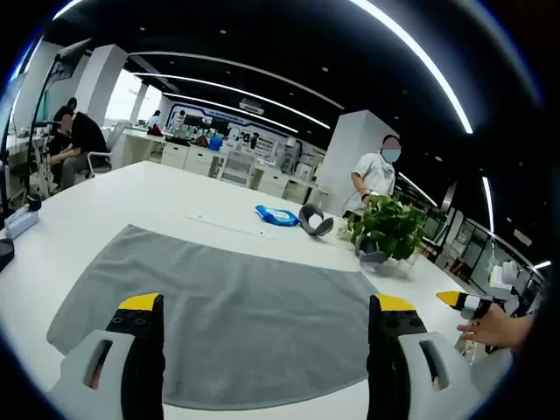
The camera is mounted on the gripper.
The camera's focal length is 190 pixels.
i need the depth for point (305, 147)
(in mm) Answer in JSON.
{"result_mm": 6065}
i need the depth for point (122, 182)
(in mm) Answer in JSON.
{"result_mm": 517}
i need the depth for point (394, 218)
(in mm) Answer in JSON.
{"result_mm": 629}
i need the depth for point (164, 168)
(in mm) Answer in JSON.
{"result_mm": 896}
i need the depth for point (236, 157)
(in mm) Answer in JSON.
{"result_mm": 2717}
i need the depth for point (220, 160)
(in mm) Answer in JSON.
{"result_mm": 2737}
